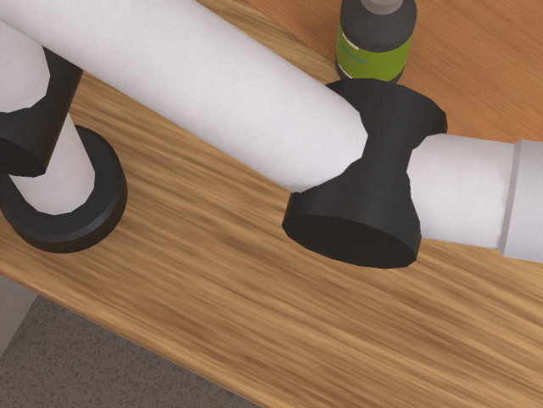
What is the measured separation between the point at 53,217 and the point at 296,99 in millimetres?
297

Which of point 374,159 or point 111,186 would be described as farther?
point 111,186

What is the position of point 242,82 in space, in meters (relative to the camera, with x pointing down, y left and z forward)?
(-0.054, 0.013, 0.458)

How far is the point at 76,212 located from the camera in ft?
2.35

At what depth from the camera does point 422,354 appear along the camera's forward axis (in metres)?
0.72

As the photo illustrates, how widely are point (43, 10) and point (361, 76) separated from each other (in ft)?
1.22

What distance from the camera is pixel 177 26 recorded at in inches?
17.50

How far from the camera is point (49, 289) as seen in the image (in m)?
0.73

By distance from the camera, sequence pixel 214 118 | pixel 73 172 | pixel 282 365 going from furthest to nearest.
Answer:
pixel 282 365
pixel 73 172
pixel 214 118

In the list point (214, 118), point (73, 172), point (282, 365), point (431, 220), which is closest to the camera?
point (214, 118)

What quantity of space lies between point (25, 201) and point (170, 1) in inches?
12.32

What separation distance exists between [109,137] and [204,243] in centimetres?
11.2

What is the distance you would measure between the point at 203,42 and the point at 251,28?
0.36 m

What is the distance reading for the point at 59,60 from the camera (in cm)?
58.0

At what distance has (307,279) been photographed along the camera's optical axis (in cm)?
73.5

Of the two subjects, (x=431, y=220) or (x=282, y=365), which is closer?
(x=431, y=220)

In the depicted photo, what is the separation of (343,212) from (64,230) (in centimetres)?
29.2

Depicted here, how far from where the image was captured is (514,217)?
0.48 metres

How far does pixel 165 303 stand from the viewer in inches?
28.72

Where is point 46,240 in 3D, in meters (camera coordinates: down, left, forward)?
(0.026, 0.156, 0.713)

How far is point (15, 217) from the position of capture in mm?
715

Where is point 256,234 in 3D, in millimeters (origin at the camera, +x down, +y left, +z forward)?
(22, 11, 747)
